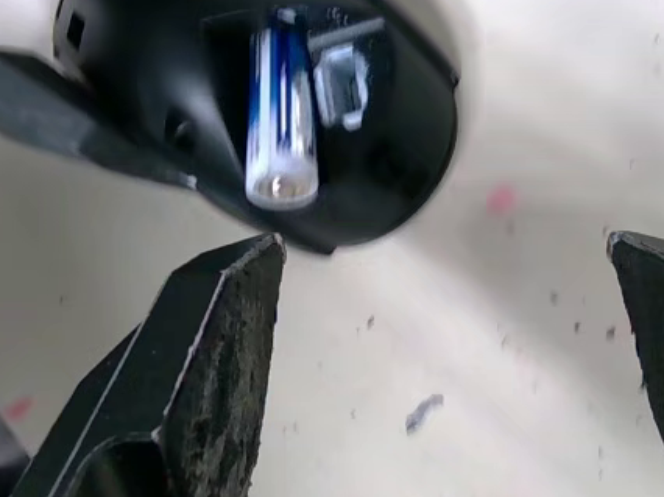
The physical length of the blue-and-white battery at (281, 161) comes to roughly 4cm.
